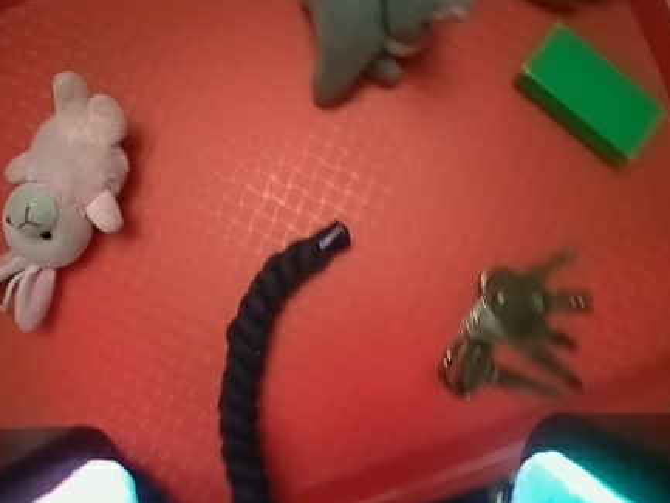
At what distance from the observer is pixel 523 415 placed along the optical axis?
233mm

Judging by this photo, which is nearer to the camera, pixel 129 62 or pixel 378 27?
pixel 378 27

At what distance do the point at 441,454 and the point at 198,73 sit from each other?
0.689 feet

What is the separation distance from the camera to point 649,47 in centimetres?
24.6

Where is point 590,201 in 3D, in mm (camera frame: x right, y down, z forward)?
(119, -23, 241)

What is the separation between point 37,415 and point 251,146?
165 millimetres

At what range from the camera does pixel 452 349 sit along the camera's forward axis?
23.4 cm

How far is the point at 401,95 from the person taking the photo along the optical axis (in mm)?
243

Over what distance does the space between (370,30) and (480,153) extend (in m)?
0.075

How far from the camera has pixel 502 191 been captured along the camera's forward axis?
24.0cm

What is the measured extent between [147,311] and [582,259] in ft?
0.669

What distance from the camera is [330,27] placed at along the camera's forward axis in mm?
216

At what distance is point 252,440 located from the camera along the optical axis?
0.217 m

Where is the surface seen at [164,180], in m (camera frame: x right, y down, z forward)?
(-0.080, -0.034, 0.238)

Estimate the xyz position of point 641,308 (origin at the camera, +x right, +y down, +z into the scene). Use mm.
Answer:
(143, 26, 237)

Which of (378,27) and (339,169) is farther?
(339,169)

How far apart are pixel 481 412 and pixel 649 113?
15.5 centimetres

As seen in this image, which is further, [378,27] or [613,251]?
[613,251]

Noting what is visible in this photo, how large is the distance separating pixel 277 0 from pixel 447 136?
10.4cm

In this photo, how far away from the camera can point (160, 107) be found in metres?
0.241

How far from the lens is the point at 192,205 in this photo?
0.237 metres
